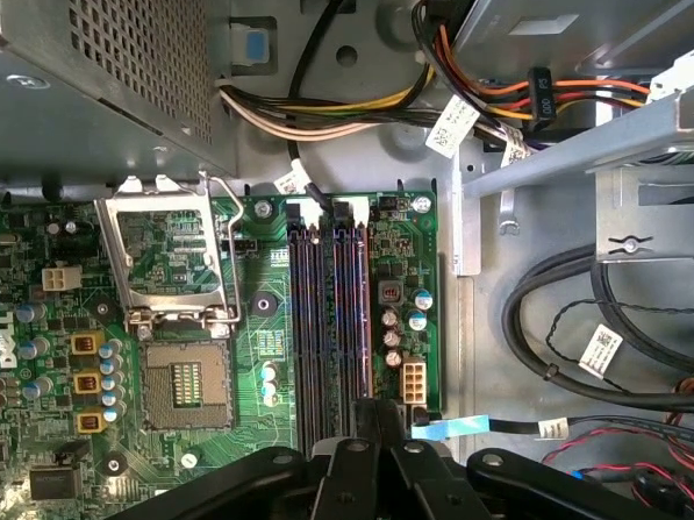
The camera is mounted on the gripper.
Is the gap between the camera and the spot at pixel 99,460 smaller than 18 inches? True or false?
True.
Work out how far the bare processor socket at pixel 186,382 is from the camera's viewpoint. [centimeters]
21.3
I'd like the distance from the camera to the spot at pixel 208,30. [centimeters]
18.1
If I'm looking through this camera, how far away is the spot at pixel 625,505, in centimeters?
8.6
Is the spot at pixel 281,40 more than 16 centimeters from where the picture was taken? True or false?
True.
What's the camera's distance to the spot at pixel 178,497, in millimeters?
88
